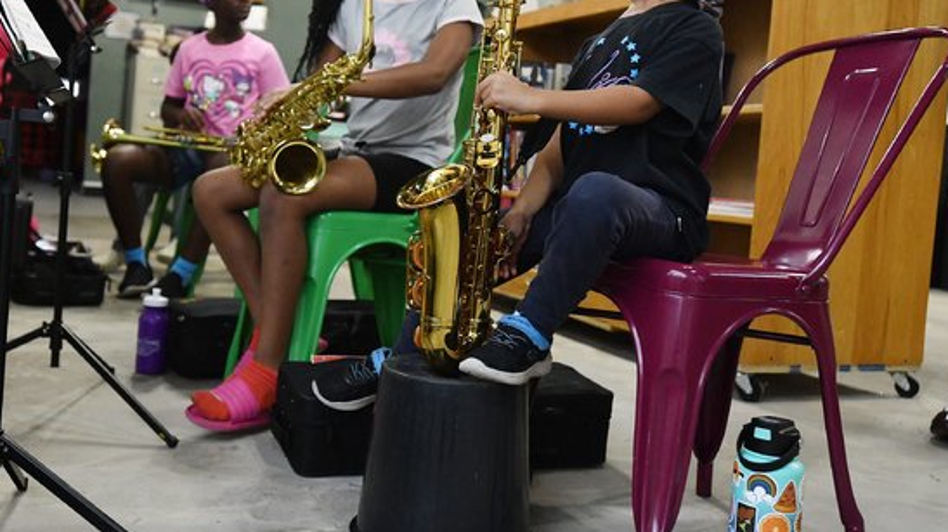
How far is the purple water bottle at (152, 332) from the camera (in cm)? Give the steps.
Opposite edges: (156, 289), (148, 375)
Physical span ≈ 23.5 cm
Apparent span = √((156 - 148)² + (375 - 289)²) = 86 px
Focal length ≈ 980 px
Distance from the camera = focal length · physical span / apparent span = 980 · 23.5 / 86 = 267.8 cm
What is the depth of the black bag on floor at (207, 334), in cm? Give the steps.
Opposite edges: (204, 297), (204, 380)
Physical span ≈ 22.4 cm
Apparent span = 380 - 297 = 83 px
Distance from the camera = focal length · physical span / apparent span = 980 · 22.4 / 83 = 264.5 cm
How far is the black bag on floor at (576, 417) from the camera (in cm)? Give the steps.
Opposite edges: (559, 362), (559, 470)
Physical span ≈ 23.0 cm
Apparent span = 470 - 362 = 108 px
Distance from the camera = focal length · physical span / apparent span = 980 · 23.0 / 108 = 208.7 cm
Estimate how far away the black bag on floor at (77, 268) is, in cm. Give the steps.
Opposite edges: (13, 278), (107, 278)
Physical span ≈ 34.6 cm
Apparent span = 107 - 13 = 94 px
Distance from the camera = focal length · physical span / apparent span = 980 · 34.6 / 94 = 360.7 cm
